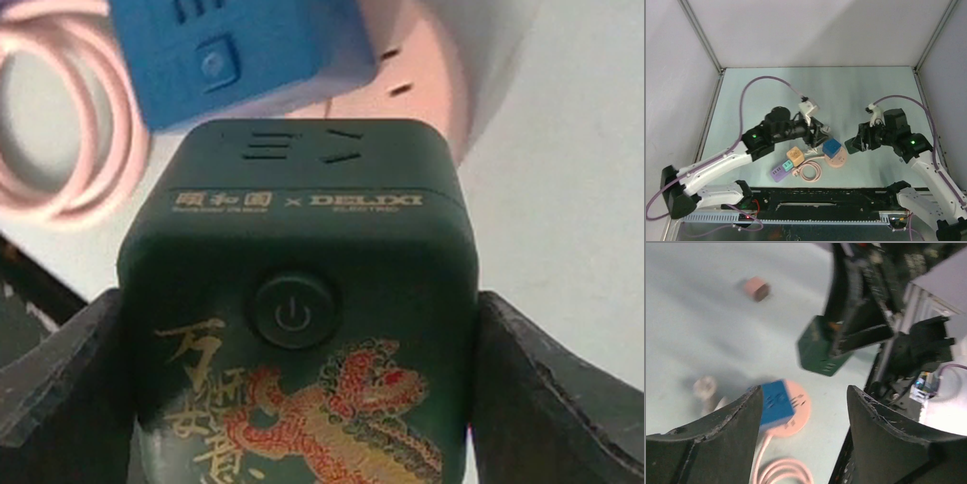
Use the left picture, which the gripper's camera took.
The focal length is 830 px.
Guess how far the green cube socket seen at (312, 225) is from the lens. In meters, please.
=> Roughly 0.124 meters from the viewpoint.
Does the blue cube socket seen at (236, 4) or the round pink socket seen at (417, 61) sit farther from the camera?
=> The round pink socket is more distant.
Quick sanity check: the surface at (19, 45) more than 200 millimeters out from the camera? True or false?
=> True.
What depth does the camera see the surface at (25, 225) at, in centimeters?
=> I'd say 38.1 centimeters.
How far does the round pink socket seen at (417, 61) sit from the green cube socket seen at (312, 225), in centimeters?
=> 16.4 centimeters or so.
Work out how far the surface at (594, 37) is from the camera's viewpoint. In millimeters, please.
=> 278 millimeters, roughly.
